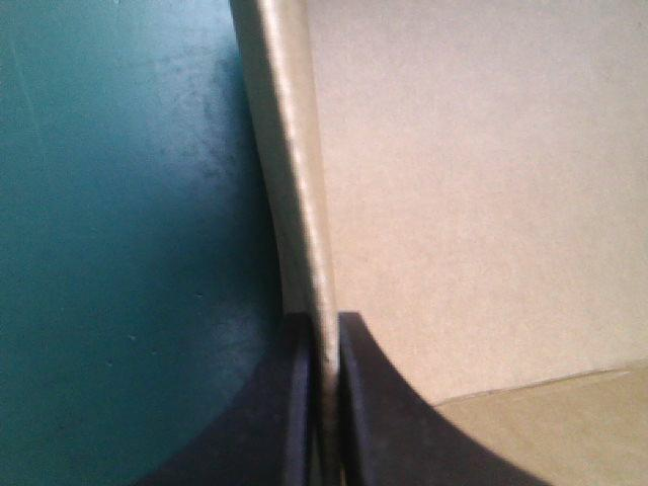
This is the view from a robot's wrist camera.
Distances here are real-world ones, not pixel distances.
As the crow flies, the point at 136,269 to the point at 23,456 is 9 cm.
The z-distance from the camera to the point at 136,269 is 21 cm.
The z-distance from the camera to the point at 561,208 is 23 cm.
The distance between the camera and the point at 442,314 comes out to 23 cm.
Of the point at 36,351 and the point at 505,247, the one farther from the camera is the point at 505,247.
